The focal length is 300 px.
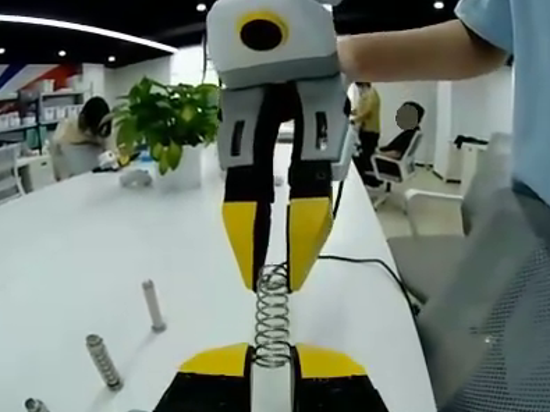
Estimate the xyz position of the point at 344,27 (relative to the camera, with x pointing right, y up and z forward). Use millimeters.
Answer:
(1264, 3272, 4547)

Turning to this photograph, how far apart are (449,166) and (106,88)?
742.0cm

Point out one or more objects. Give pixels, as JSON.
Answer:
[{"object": "spring", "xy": [272, 311]}]

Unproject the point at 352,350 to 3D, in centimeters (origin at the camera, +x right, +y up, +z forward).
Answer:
(7.3, -13.5, 24.5)

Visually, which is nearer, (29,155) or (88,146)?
(88,146)

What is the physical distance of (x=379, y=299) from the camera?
321 mm

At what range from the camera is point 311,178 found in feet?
0.500

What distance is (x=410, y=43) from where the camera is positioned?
249mm

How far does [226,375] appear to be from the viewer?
0.255ft

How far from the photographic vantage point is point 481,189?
99.3 cm

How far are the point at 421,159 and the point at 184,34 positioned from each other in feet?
16.516

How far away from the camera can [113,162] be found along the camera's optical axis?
1.144 m

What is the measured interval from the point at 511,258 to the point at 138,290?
415 mm

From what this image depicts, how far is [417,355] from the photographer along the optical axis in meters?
0.228

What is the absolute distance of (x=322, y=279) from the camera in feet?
1.221

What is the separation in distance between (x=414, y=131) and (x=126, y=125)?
263.8 cm

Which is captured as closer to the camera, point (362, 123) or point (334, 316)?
point (334, 316)

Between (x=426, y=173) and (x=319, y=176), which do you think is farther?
(x=426, y=173)
